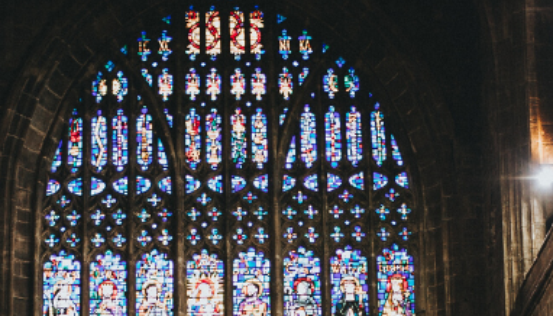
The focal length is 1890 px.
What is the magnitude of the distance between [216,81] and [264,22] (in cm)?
114

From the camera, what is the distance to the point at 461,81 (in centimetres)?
2659

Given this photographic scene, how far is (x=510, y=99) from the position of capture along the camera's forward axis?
76.2 ft

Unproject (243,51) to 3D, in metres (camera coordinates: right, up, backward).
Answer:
(-0.48, 1.56, -27.71)

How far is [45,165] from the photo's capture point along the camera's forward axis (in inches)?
1052

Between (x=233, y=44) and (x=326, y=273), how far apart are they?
3715 mm

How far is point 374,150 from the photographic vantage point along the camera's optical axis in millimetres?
27174

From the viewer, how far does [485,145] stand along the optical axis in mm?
25533

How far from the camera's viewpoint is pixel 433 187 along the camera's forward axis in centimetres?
2657

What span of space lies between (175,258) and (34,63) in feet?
11.2

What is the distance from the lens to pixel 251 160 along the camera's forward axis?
2719 centimetres

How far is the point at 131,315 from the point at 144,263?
2.67ft

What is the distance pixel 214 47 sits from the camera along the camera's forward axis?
27711 mm

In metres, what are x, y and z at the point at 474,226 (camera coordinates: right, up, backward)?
(2.70, -0.94, -25.88)

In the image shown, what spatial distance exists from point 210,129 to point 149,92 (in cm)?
104

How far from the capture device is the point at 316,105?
89.9ft

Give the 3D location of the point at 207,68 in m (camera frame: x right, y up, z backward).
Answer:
(-1.01, 1.30, -27.66)

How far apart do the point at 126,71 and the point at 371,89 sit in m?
3.56
